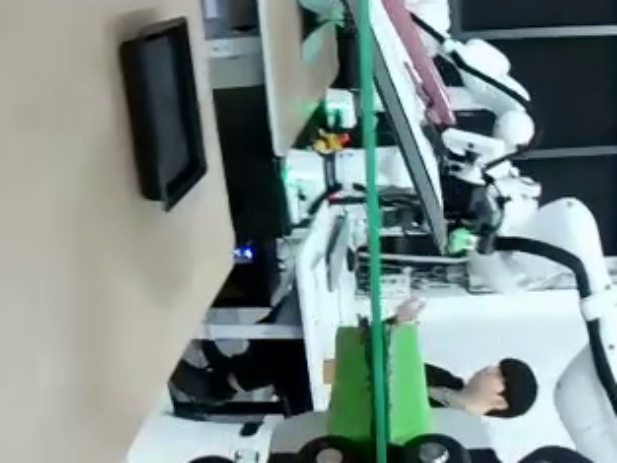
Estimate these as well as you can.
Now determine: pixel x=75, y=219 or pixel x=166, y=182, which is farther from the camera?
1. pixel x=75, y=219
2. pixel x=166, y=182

2

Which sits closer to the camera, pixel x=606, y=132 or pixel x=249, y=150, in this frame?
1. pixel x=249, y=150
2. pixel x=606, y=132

1

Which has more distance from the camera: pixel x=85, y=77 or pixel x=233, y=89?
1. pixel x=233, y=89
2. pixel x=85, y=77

1

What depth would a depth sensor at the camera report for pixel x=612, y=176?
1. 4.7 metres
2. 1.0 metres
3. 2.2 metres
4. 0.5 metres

1

